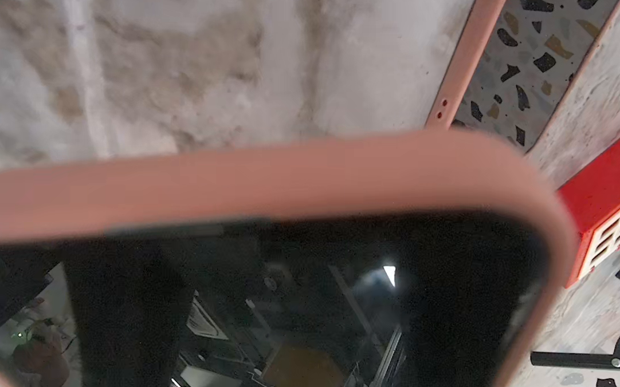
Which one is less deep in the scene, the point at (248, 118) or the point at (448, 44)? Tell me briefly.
The point at (248, 118).
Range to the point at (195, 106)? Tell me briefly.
About 4.4 in from the camera.
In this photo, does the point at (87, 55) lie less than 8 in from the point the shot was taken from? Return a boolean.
True
